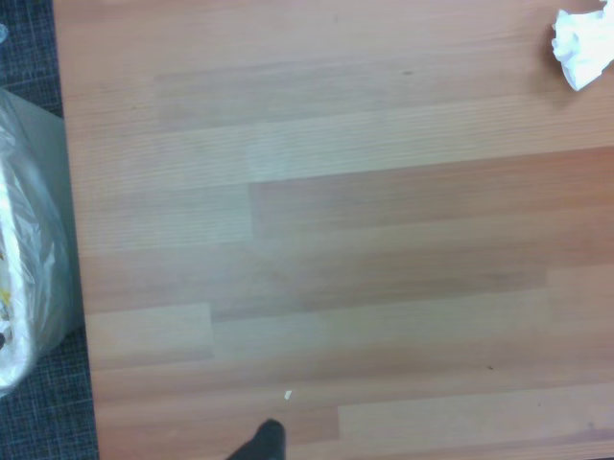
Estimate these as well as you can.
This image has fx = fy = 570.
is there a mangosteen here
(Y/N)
N.
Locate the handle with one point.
Not in view.
